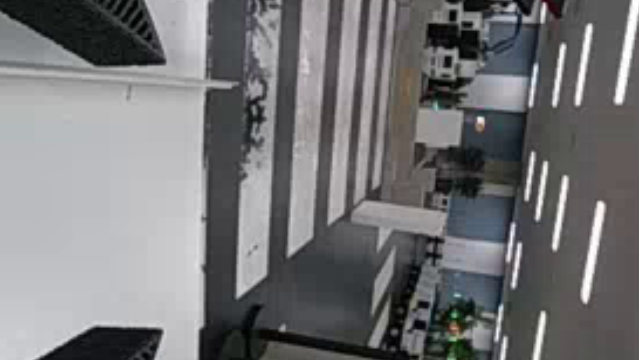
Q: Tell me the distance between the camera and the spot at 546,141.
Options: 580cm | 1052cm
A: 1052cm
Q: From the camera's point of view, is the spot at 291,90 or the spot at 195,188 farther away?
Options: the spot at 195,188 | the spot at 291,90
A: the spot at 291,90
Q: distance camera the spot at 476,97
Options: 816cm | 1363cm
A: 1363cm
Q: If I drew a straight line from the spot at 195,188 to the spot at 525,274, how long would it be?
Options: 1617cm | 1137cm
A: 1137cm
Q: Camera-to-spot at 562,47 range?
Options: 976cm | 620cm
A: 976cm
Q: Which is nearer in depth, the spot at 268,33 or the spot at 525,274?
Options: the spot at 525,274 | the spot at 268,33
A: the spot at 268,33
